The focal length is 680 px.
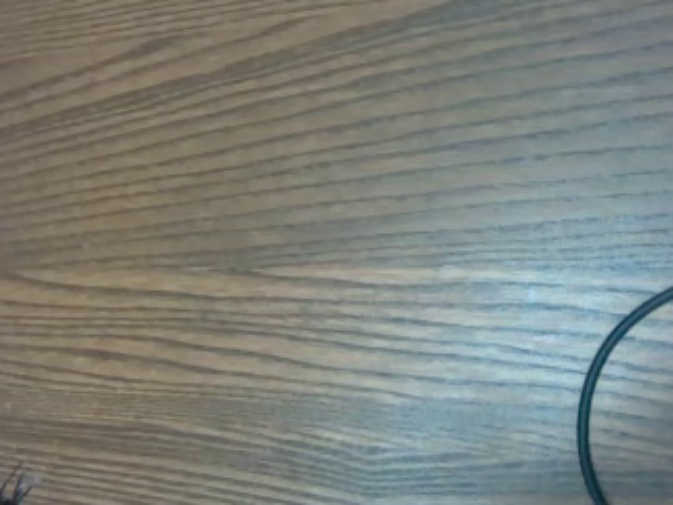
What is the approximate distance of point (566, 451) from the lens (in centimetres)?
24.8

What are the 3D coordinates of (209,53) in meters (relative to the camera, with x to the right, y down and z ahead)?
(-0.062, -0.098, 0.339)

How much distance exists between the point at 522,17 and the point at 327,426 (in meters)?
0.189

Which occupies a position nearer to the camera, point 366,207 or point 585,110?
point 585,110

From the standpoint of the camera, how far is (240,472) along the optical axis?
29.1 cm

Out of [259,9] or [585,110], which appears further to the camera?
[259,9]

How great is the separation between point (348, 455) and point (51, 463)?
0.491 ft

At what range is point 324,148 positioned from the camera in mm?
306

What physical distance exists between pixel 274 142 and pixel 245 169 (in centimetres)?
1.9

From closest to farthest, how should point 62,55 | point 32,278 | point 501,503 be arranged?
point 501,503
point 32,278
point 62,55

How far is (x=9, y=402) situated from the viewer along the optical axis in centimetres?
34.0

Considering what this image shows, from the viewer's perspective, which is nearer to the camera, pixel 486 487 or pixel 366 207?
pixel 486 487

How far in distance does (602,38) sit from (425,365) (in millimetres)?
149

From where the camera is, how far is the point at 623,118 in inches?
10.38

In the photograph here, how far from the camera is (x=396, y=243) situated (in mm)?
286

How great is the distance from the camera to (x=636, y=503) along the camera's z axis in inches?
9.32

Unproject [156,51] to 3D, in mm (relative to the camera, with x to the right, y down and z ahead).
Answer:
(-91, -102, 350)

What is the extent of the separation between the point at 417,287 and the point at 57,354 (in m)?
0.182

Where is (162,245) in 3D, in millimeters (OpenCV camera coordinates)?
(-82, -3, 327)

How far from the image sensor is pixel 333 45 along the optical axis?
31.5 centimetres

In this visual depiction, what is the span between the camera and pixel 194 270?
31.8cm

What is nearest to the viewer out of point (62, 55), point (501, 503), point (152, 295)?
point (501, 503)

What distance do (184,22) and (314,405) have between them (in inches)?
7.97
